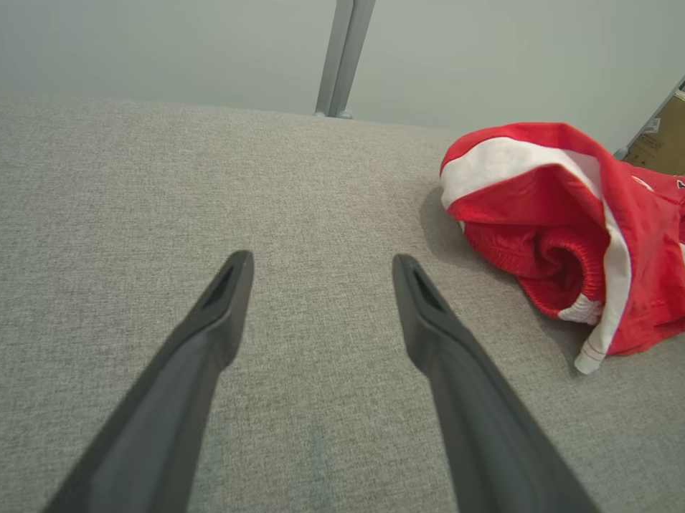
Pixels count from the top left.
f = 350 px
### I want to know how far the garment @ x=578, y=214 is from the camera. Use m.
0.207 m

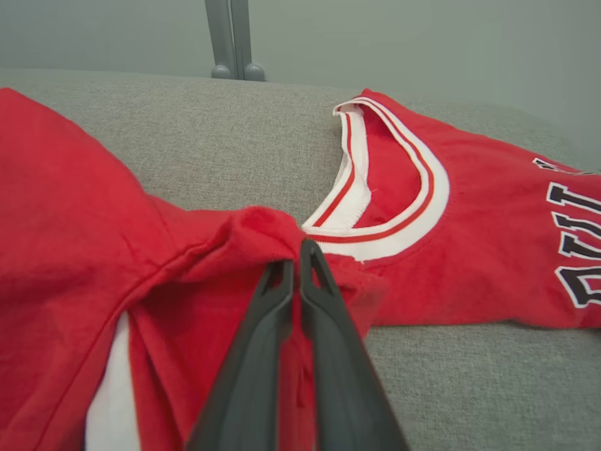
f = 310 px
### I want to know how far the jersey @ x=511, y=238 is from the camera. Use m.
0.169 m

